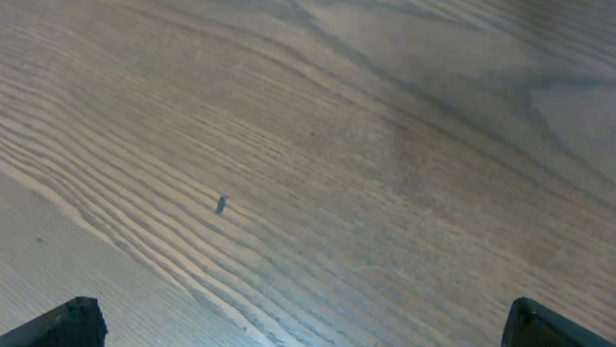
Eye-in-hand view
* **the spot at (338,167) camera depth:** 13.0 inches
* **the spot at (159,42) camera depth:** 15.1 inches
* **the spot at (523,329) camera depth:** 3.5 inches
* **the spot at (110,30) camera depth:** 15.6 inches
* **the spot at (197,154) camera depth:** 13.9 inches
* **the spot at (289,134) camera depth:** 13.5 inches
